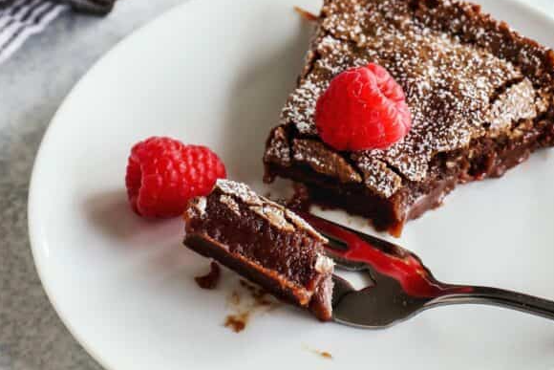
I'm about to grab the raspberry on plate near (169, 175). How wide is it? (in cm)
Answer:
About 2 cm
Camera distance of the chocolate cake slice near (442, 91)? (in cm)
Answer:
About 52 cm
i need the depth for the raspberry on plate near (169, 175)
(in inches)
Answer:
About 20 in
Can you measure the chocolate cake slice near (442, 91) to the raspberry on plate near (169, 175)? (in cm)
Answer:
About 8 cm
